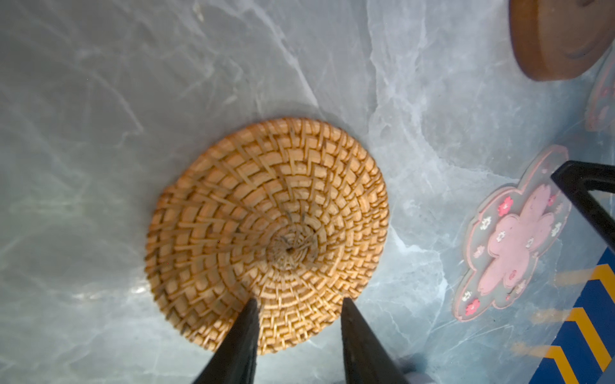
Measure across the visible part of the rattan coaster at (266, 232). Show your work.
True size ≈ 10.4 cm
Opposite edges: (174, 327), (362, 147)
Size in pixels = √((362 − 174)² + (327 − 147)²) = 260 px
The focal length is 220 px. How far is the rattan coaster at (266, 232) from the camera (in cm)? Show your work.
Distance = focal length × true size ÷ size in pixels = 220 × 10.4 ÷ 260 = 8.8 cm
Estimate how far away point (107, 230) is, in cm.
7.2
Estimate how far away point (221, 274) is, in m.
0.09
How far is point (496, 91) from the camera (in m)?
0.12
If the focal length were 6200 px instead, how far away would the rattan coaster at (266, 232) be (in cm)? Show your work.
Distance = focal length × true size ÷ size in pixels = 6200 × 10.4 ÷ 260 = 248.0 cm
